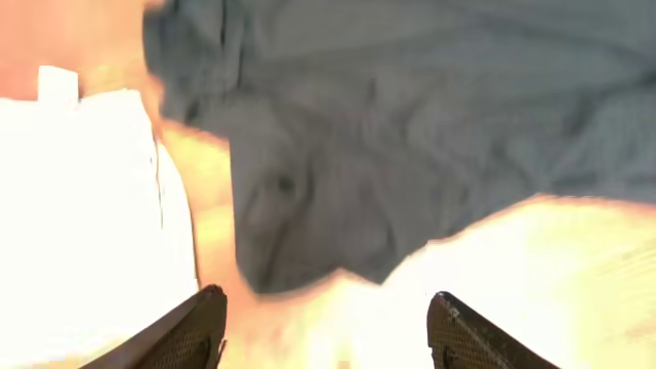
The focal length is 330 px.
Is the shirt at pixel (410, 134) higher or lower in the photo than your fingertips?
higher
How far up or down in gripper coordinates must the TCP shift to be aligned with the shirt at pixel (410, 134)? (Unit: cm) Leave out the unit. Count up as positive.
-5.0
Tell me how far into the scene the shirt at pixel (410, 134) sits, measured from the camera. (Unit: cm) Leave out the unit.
40.2
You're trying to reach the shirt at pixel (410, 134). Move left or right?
right
